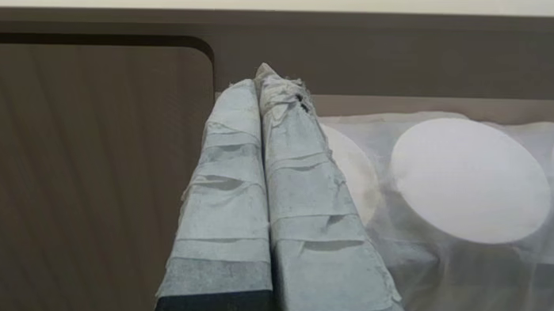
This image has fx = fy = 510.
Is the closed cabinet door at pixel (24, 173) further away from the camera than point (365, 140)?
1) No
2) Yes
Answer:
1
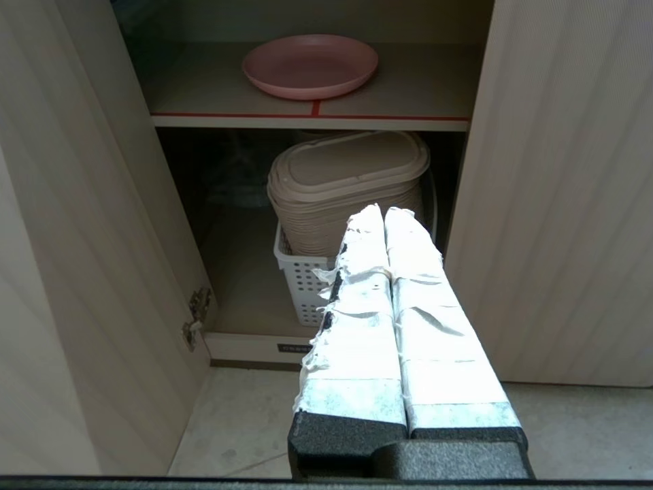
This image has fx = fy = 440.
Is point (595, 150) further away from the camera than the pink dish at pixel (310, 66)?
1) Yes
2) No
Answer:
2
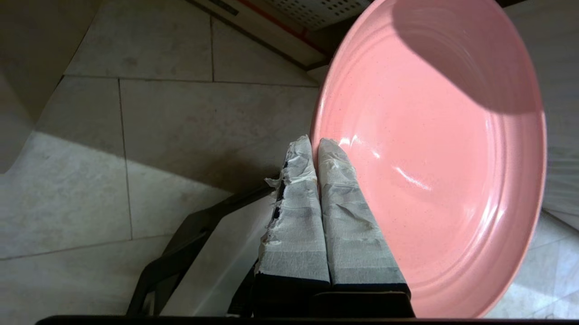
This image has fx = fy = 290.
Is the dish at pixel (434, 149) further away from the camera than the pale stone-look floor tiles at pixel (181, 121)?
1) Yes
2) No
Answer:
2
